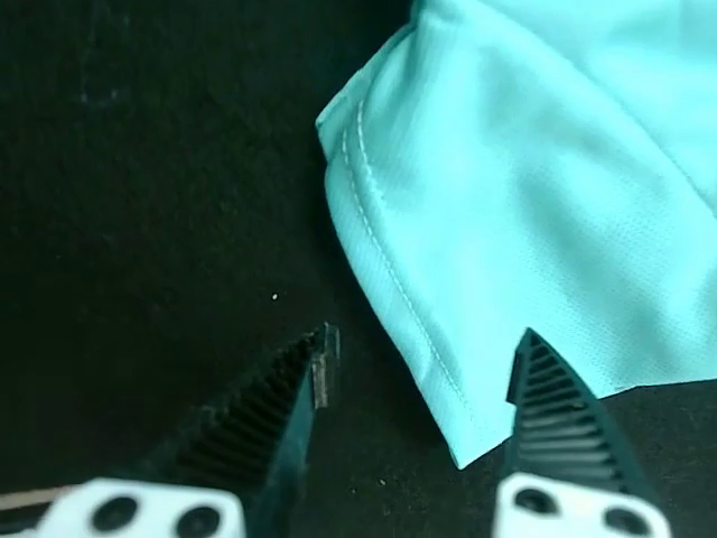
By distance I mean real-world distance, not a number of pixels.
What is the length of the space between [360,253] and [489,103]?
0.172 feet

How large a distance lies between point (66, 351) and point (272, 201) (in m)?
0.076

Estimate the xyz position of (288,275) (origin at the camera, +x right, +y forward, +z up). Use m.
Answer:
(-0.024, 0.149, -0.002)

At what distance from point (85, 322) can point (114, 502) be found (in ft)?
0.292

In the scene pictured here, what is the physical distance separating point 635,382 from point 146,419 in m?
0.155

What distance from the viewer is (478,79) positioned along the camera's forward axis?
0.130 m

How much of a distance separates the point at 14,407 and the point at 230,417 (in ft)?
0.333

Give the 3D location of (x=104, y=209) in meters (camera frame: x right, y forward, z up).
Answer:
(-0.073, 0.139, 0.017)

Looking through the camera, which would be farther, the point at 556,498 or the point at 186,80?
the point at 186,80

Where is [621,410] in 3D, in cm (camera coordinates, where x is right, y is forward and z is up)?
(8.5, 17.2, -4.8)

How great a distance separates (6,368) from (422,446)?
13.0 centimetres

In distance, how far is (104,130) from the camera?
0.438 feet

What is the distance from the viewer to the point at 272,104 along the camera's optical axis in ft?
0.444

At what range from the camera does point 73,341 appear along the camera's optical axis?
0.488ft

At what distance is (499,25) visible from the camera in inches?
4.95

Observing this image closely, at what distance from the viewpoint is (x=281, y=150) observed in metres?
0.139

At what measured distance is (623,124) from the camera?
134mm

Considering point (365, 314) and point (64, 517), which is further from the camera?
point (365, 314)

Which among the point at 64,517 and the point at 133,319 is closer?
the point at 64,517

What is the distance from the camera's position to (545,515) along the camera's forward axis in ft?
0.242

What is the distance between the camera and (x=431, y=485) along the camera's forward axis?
17.4cm
